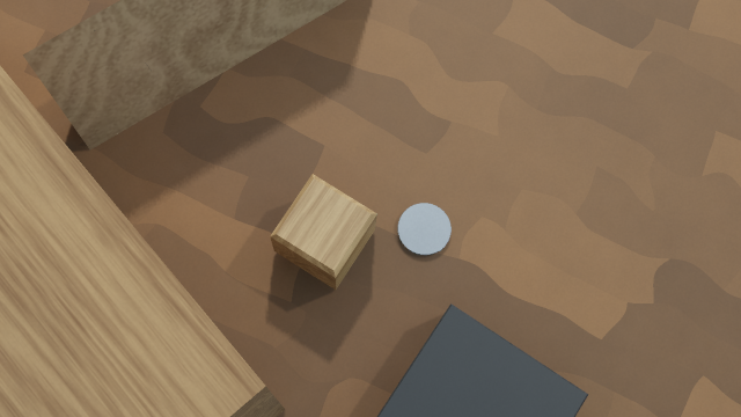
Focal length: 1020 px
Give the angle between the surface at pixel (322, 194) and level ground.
0 deg
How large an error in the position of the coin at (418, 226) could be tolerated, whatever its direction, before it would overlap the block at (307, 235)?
7 millimeters
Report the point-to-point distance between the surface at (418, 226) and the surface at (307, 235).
43 millimeters
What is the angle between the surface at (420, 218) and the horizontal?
0 deg
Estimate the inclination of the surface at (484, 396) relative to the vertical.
90 deg
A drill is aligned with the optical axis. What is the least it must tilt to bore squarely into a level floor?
15 deg
